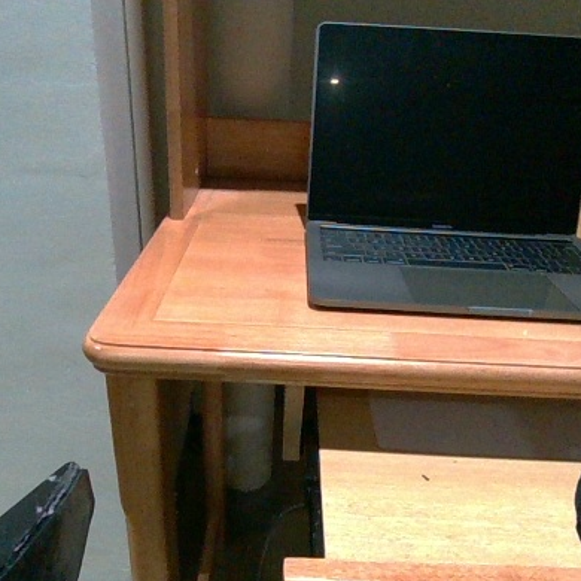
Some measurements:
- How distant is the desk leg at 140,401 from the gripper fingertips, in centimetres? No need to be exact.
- 35 centimetres
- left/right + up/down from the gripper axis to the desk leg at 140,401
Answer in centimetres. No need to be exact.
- 11 centimetres to the left and 17 centimetres down
